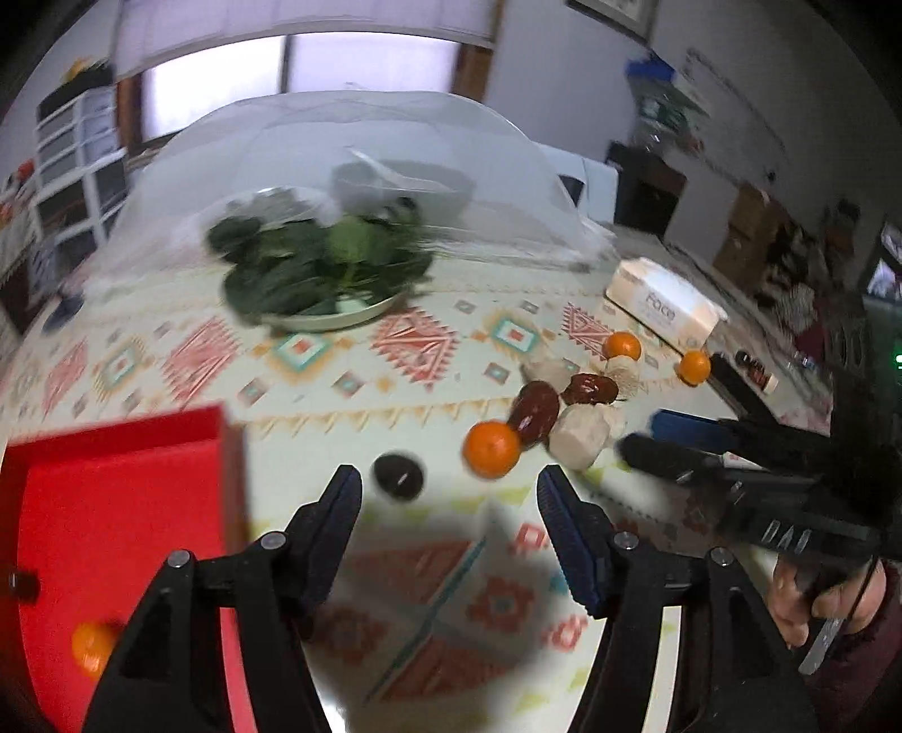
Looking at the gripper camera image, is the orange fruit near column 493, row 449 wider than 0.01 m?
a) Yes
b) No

a)

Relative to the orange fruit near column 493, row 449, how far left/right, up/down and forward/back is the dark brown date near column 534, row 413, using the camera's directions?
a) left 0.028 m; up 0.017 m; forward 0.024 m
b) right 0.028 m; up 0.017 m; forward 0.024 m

b)

